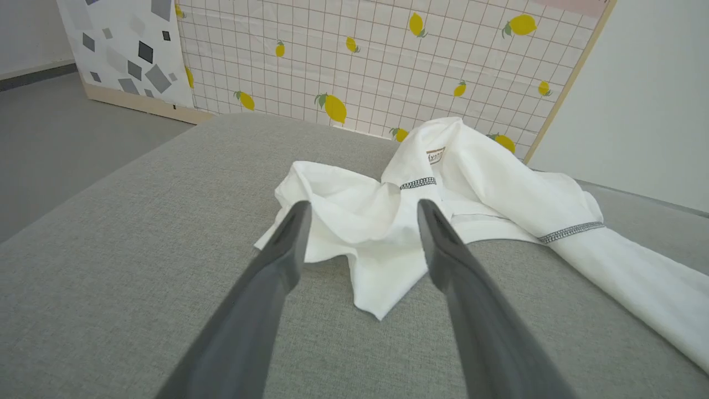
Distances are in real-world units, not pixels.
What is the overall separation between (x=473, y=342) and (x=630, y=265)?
30.2 cm

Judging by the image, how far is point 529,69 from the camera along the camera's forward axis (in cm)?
76.8

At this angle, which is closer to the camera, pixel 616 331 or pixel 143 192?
pixel 616 331

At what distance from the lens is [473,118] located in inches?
34.41

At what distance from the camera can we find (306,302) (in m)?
0.202

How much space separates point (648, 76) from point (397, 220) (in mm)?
1197

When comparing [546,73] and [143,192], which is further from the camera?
[546,73]

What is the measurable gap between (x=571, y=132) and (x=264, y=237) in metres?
1.204

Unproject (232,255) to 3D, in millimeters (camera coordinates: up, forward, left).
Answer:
(-56, 226, 100)

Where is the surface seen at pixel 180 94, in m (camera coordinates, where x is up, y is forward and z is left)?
(0.374, 1.060, 0.679)

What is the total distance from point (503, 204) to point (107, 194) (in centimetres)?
42.2

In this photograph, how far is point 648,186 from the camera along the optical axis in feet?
3.414

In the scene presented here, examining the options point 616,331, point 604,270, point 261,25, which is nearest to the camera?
point 616,331

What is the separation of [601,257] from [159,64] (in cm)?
133.5

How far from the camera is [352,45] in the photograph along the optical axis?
0.833m

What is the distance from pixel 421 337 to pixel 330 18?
2.870 feet

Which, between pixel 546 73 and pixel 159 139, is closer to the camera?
pixel 546 73

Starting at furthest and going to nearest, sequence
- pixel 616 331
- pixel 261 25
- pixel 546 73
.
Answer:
pixel 261 25 > pixel 546 73 > pixel 616 331

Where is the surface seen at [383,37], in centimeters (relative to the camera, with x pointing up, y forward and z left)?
(45.1, 80.4, -9.0)

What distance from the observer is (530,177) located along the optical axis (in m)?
0.291

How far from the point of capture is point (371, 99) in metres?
0.914

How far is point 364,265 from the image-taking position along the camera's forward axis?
22.1cm

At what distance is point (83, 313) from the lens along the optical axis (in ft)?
0.570
